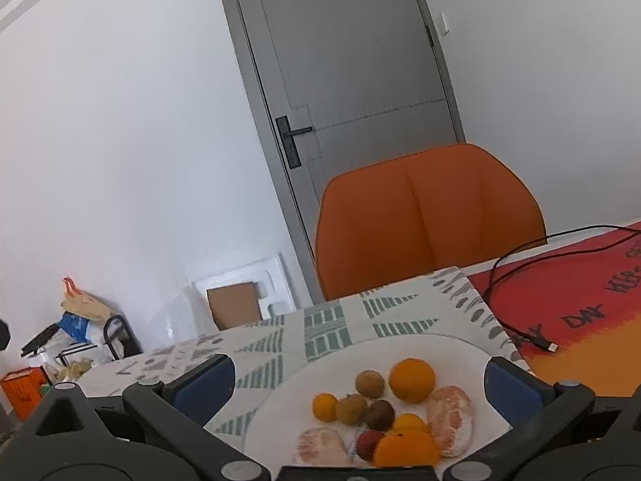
**Suppose the image is cut down the middle and the two halves trade places. Would the part of the white plate @ column 457, row 362 then sit in the right-hand half?
1. no 2. yes**
1

**Scanning the photo from its left edge to its right, does the centre come before or after the white plate @ column 457, row 362?
1. before 2. after**
1

